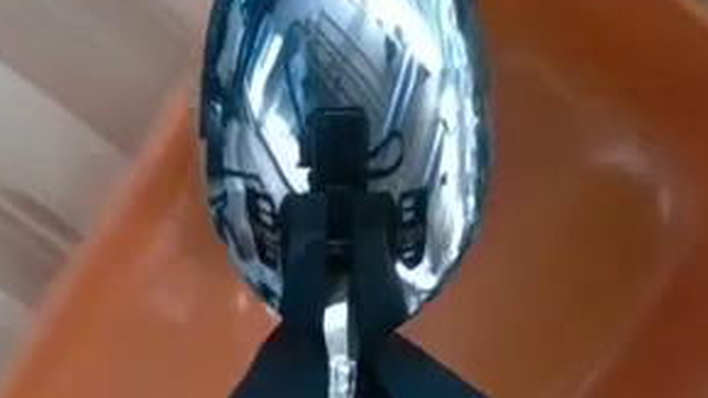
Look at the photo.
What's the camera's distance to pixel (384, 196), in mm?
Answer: 92 mm.
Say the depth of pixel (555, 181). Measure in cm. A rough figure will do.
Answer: 20 cm.
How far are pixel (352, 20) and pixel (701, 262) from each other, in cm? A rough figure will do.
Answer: 14 cm.
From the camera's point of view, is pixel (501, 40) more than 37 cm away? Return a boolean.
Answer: False
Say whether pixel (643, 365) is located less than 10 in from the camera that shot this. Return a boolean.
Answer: True
